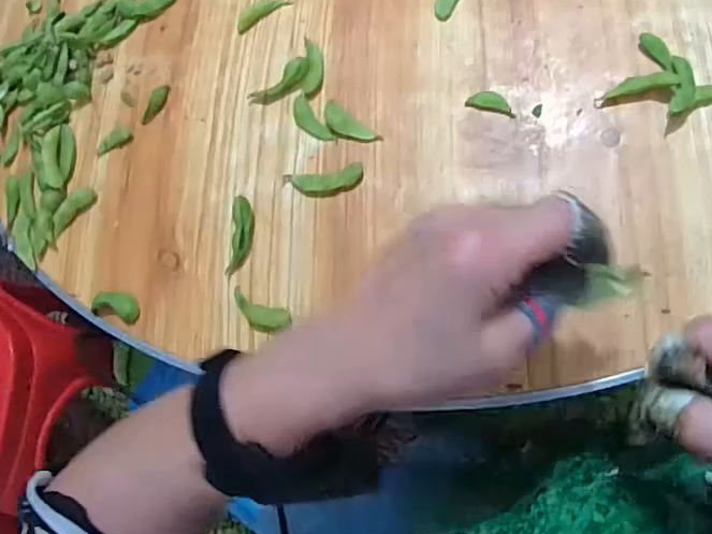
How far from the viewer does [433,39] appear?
41.9 centimetres

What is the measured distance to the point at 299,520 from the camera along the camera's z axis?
17.64 inches

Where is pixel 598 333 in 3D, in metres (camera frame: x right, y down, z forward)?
(0.136, 0.039, 0.354)

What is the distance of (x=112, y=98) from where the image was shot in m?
0.48

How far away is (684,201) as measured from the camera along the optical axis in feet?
1.17

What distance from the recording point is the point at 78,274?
454 mm

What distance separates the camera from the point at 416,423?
1.648 feet

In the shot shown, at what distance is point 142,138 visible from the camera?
0.46 metres

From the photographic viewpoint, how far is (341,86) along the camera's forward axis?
43.0 cm

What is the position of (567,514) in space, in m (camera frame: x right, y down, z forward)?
(0.113, 0.143, 0.342)

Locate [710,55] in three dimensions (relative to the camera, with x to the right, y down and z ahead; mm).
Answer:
(227, -139, 369)

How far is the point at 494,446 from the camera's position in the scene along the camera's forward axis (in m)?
0.48
